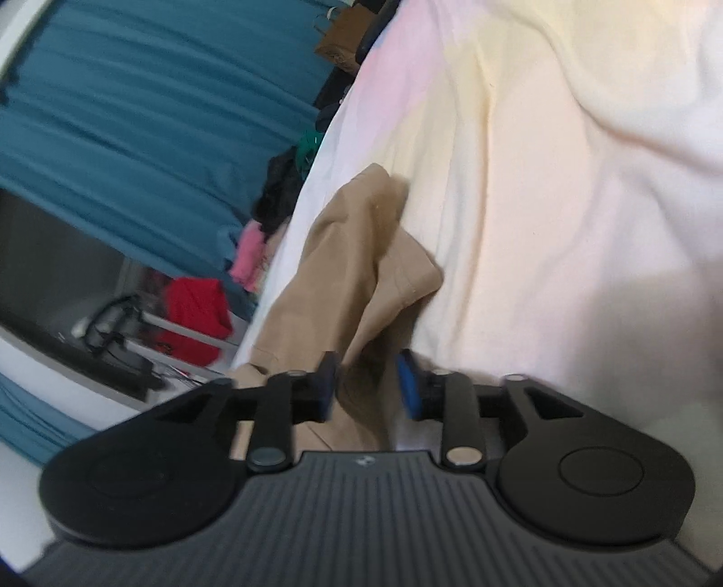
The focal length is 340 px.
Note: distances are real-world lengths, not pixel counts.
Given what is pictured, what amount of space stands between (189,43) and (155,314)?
1.27 metres

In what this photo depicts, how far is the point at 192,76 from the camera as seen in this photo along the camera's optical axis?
46.77 inches

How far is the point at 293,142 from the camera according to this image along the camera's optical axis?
1412 mm

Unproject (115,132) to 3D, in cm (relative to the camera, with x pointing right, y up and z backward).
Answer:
(-114.5, 68.2, -109.1)

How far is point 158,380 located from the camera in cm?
138.1

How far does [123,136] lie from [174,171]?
33.3cm

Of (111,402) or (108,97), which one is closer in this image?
(108,97)

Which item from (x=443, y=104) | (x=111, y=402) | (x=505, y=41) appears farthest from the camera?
(x=111, y=402)

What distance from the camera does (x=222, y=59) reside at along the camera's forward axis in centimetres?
121.4

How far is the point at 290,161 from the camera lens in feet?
3.66

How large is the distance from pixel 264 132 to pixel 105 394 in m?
1.59

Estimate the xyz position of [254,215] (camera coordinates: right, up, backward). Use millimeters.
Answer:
(-409, 240, -1158)

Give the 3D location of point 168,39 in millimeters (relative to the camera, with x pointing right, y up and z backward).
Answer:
(-963, 1174, -1085)

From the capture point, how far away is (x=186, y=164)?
1267 millimetres

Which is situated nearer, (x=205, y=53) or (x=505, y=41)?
(x=505, y=41)

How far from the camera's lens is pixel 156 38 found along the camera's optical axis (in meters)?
1.05

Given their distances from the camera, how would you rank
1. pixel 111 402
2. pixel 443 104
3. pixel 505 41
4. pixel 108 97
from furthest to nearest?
pixel 111 402 → pixel 108 97 → pixel 443 104 → pixel 505 41

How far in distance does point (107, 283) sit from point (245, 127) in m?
1.04

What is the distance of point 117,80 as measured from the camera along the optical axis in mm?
1031

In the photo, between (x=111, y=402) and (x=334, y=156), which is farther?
(x=111, y=402)

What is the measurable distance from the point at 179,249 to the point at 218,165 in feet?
1.34

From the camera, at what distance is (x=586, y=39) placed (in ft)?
0.30

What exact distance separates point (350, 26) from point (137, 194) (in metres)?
1.17
